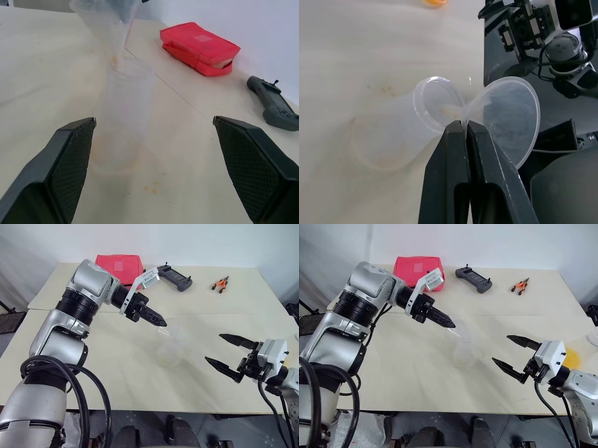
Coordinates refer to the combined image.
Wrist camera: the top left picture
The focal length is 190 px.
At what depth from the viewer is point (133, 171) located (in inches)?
10.09

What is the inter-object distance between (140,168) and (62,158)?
0.212 m

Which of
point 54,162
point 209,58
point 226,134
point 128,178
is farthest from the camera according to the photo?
point 209,58

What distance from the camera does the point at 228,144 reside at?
0.087 m

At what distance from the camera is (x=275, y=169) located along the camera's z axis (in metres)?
0.058

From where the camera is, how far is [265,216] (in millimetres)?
63

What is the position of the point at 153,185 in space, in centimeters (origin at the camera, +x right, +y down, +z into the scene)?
(0.9, 10.0, 24.6)

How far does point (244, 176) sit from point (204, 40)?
65.0 cm

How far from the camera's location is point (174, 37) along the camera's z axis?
62.1 centimetres

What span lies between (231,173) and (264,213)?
0.070 feet

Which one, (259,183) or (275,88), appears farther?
(275,88)

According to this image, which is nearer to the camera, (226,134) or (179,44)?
(226,134)

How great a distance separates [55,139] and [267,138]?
0.080 m

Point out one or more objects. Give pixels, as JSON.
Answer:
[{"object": "translucent whitish tapering plastic bottle", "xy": [122, 119]}]

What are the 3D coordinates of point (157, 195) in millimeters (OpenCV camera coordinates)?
(14, 109, 235)

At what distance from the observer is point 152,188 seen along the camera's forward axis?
9.52 inches

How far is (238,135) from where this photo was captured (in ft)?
0.255

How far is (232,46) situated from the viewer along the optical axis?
646 millimetres
